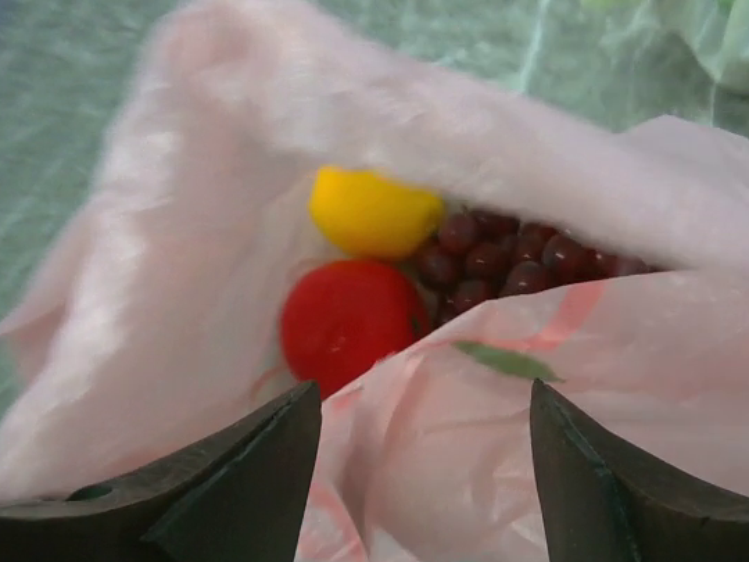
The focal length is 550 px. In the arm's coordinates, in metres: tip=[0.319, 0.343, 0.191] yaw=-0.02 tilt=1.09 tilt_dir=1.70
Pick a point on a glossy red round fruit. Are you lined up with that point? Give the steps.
Glossy red round fruit: pixel (350, 324)
Where the gripper would land if lowered vertically: (454, 404)
Offset right in the picture ~ -0.064 m
Offset up in the picture ~ 0.041 m
Picture right, in the arm's axes = (cos(yaw), sin(yaw)) = (cos(-0.02), sin(-0.02)) = (1.000, -0.020)
Picture up, in the arm's axes = (-sin(yaw), cos(yaw)) = (0.020, 1.000)
Move = offset right * picture right + offset up * picture up = -0.064 * (1.000, -0.020) + 0.041 * (0.020, 1.000) = (-0.063, 0.042) m
Target = tip + move = (0.319, 0.343) + (-0.063, 0.042) = (0.256, 0.385) m
Distance to move = sqrt((-0.063)**2 + 0.042**2) = 0.076 m
Lined up (within 0.02 m)? 0.076 >= 0.02, so no
